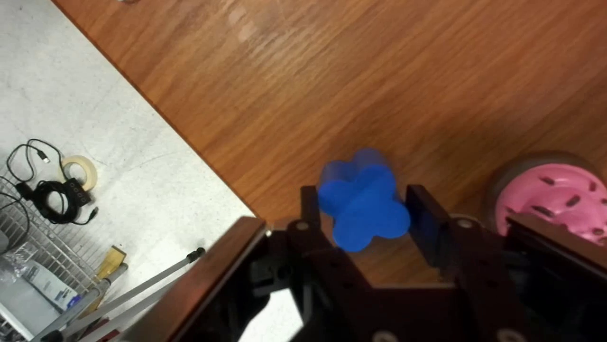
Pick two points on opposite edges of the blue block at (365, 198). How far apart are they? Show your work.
Real span ~ 3.2 cm
Opposite edges: (328, 213), (395, 186)
Span in pixels = sqrt((395 - 328)**2 + (213 - 186)**2) = 72 px
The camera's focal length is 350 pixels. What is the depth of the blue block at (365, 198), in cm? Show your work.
Depth = focal length * real span / span in pixels = 350 * 3.2 / 72 = 15.6 cm
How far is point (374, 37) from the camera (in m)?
0.17
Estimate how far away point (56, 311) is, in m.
1.01
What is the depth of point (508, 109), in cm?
17.3
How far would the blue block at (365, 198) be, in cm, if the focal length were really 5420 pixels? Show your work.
Depth = focal length * real span / span in pixels = 5420 * 3.2 / 72 = 240.9 cm
